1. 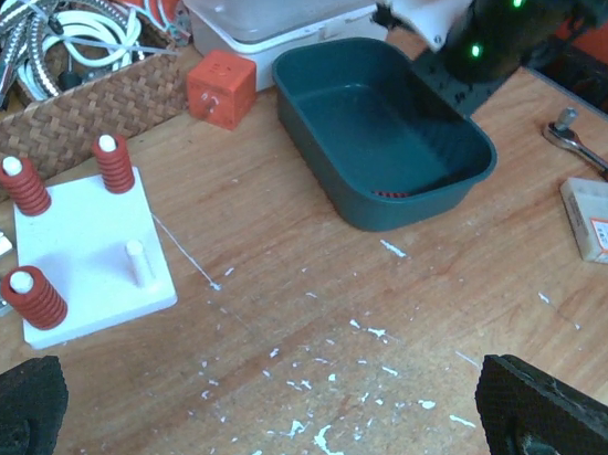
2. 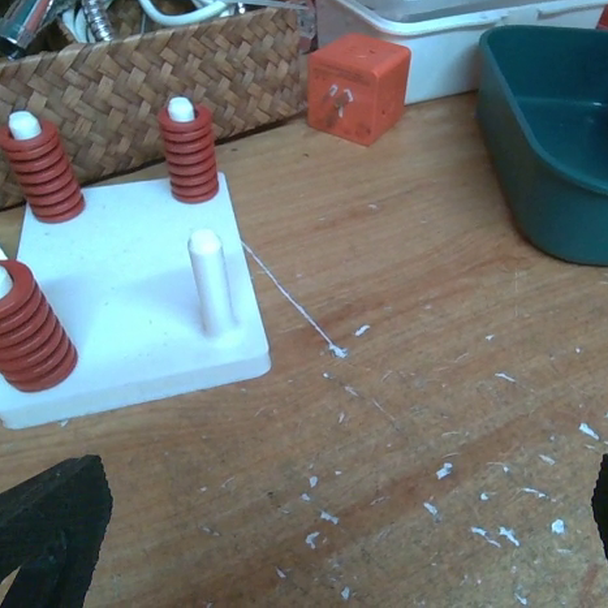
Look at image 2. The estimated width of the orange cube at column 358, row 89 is 8.1 cm.
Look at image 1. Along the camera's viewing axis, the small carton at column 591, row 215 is 42.8 cm out.
